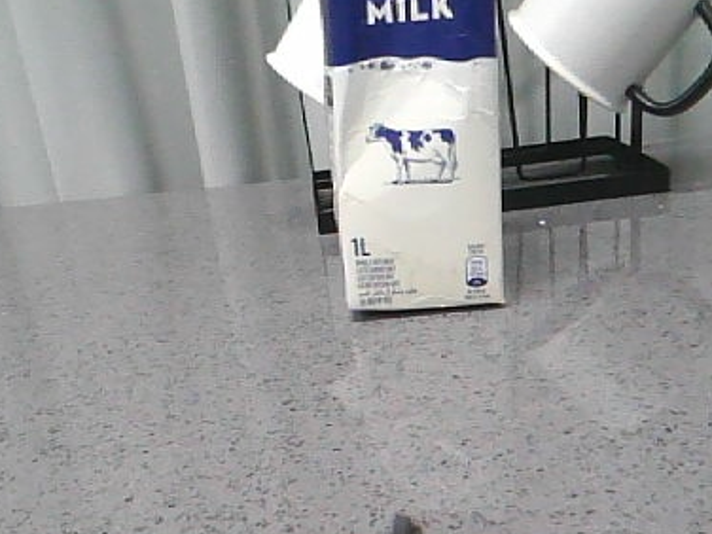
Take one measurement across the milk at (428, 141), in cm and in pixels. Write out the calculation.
Real size ≈ 7.1 cm
Edges: (333, 146), (499, 139)
Size in the image = √((499 - 333)² + (146 - 139)²) = 166 px
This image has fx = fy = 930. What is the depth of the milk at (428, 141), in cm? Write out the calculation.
Distance from the camera = focal length × real size / size in the image = 930 × 7.1 / 166 = 39.8 cm
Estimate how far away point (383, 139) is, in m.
0.397
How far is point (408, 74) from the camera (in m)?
0.387
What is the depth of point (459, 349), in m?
0.391
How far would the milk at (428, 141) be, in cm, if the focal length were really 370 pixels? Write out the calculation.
Distance from the camera = focal length × real size / size in the image = 370 × 7.1 / 166 = 15.8 cm
